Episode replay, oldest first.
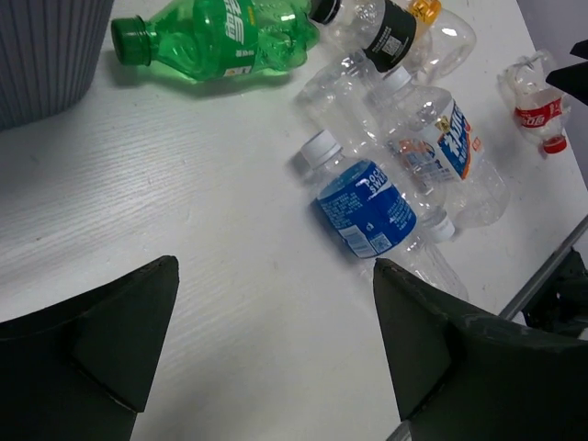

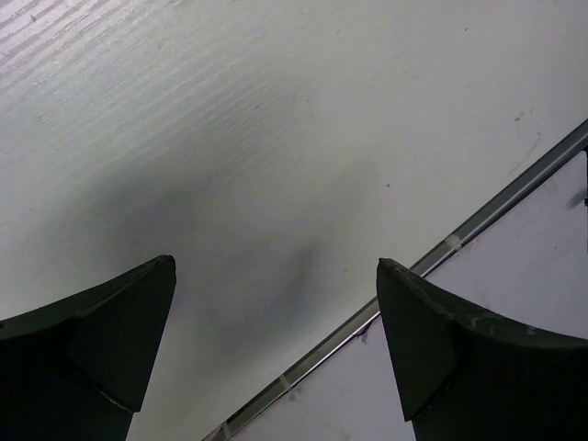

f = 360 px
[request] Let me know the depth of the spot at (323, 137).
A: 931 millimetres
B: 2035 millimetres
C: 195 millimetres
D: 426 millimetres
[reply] C
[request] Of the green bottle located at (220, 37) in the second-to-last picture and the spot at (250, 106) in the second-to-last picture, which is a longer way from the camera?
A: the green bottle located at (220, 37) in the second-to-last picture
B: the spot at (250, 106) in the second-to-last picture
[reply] B
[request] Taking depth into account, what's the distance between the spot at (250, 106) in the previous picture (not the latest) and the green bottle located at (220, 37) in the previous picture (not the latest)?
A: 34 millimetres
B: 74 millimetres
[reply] B
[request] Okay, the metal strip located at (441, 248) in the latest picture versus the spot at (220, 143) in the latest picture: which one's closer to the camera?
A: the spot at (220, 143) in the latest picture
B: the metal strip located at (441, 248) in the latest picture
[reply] A
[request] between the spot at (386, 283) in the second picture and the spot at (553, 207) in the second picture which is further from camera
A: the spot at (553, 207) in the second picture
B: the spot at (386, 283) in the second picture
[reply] A
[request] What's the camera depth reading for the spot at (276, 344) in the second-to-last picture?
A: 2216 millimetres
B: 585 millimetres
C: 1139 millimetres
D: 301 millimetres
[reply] D
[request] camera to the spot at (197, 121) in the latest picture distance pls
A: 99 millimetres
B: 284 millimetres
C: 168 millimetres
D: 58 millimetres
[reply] C
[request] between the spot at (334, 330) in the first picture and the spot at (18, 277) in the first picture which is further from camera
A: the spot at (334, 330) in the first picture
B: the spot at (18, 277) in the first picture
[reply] A
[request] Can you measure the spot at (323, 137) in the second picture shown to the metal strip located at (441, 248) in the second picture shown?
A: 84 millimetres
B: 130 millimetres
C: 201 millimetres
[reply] B
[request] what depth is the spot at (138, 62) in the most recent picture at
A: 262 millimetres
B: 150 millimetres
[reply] B
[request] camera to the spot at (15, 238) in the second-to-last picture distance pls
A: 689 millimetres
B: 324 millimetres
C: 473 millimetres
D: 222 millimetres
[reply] D
